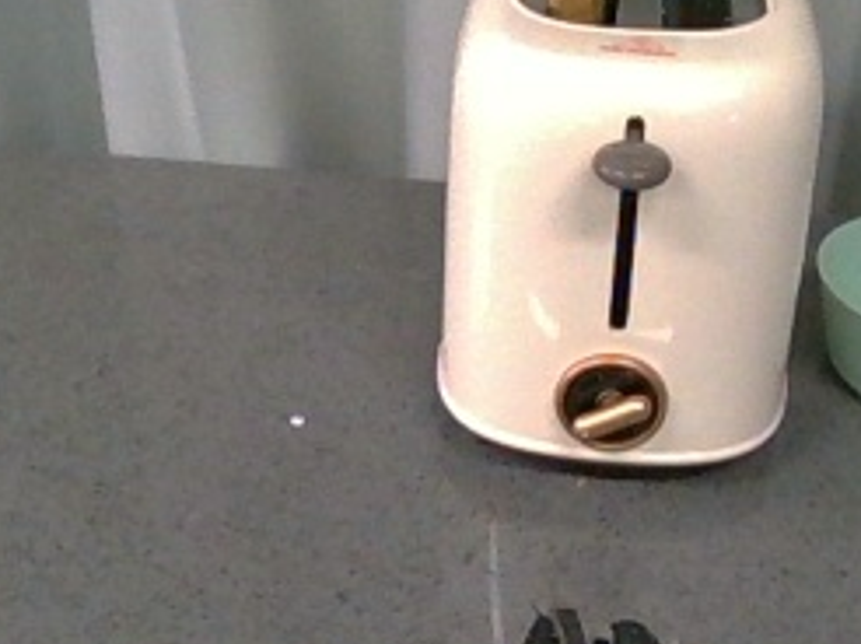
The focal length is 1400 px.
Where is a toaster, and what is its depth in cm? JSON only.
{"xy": [631, 159], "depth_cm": 42.5}
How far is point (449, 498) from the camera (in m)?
0.52
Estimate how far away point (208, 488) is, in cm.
52.4
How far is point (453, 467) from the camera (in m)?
0.54
